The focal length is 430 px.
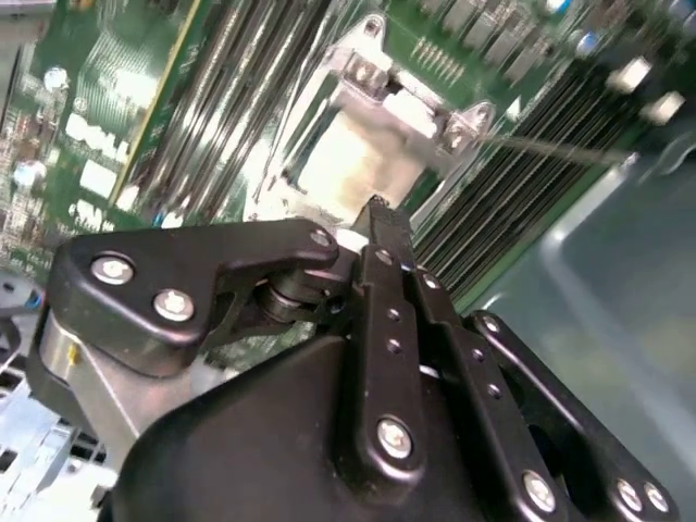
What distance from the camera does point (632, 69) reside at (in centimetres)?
15.2

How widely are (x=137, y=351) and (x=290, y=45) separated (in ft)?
0.439

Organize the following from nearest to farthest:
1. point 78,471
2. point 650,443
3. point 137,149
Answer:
1. point 650,443
2. point 137,149
3. point 78,471

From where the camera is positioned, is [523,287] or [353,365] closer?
[353,365]

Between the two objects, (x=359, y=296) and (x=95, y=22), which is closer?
(x=359, y=296)

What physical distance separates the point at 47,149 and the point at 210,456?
18.3 centimetres

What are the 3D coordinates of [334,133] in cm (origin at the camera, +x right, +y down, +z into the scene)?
(-0.5, -5.0, 17.2)

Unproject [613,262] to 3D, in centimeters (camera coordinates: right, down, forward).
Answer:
(10.5, 0.2, 16.8)

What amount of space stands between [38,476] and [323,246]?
0.689 ft

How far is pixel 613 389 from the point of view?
0.142 m

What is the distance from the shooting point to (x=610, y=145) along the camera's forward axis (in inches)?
7.14

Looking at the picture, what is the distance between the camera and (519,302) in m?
0.201

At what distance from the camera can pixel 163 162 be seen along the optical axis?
181 mm

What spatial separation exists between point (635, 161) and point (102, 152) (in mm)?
228

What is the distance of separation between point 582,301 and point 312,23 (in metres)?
0.149

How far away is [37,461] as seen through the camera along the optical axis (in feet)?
0.712

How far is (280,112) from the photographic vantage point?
0.568 ft

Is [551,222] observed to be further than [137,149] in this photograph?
Yes

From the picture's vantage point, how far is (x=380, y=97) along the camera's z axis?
0.168 m

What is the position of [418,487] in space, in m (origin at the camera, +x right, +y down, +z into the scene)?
(0.011, 0.035, 0.065)

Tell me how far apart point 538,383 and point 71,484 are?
0.184 meters

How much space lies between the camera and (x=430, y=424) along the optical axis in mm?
79

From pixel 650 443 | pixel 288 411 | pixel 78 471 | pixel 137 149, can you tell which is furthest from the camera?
pixel 78 471
